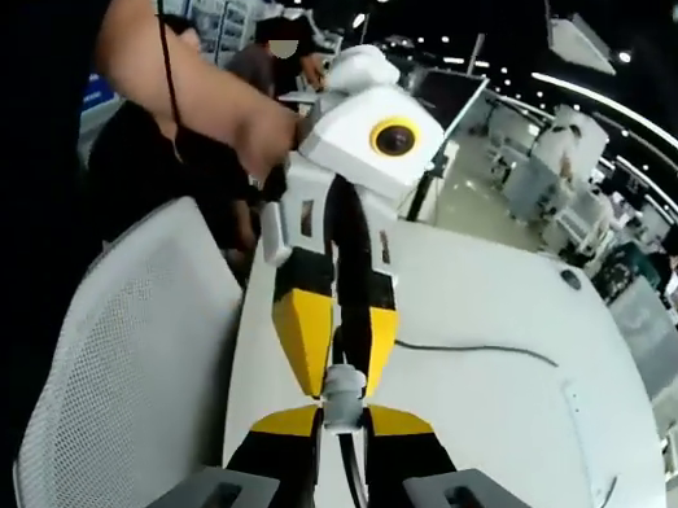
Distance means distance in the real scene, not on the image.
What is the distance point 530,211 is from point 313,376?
3731 mm

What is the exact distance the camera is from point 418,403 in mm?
299

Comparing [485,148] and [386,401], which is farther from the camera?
[485,148]

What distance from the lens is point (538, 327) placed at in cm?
46.9

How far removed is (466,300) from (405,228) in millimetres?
218

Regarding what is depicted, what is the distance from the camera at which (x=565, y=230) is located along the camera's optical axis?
6.748 feet

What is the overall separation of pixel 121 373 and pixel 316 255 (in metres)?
0.210

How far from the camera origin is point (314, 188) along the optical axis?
0.153 metres

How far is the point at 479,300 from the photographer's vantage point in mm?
485

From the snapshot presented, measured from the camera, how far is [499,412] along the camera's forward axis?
30.2cm

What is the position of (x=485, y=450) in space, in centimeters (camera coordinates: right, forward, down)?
(19.7, 25.5, 25.4)

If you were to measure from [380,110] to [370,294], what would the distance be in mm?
98

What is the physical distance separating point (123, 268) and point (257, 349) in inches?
7.27

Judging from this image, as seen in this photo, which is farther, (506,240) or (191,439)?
(506,240)

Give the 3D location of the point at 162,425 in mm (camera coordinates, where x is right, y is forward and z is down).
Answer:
(-173, 188, 165)

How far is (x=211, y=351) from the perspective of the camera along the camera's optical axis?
11.58 inches

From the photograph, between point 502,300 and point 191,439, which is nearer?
point 191,439

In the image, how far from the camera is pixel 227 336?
32.9 cm

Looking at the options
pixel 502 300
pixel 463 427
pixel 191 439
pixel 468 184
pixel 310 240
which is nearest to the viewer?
pixel 310 240

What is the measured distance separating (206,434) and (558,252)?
3287 mm

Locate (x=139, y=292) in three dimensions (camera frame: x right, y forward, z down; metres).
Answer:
(-0.191, 0.210, 0.033)

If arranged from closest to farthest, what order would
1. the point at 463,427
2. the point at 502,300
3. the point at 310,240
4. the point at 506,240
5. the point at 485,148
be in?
the point at 310,240 < the point at 463,427 < the point at 502,300 < the point at 506,240 < the point at 485,148

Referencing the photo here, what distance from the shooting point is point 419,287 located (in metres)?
0.470
